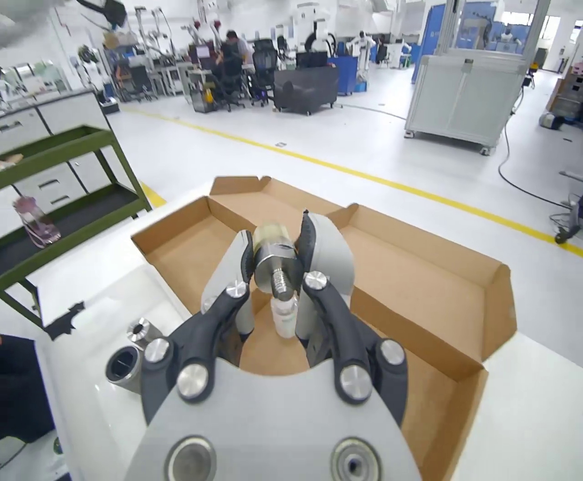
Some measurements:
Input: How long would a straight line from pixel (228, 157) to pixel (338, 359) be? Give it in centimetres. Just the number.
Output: 256.0
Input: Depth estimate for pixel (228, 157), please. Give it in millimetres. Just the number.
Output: 2398
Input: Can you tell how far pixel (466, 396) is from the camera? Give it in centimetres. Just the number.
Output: 25.0
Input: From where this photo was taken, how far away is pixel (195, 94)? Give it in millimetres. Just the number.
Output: 3928
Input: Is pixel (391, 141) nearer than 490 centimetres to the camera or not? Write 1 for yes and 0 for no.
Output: 1
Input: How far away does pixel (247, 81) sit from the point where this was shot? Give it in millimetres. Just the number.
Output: 4126
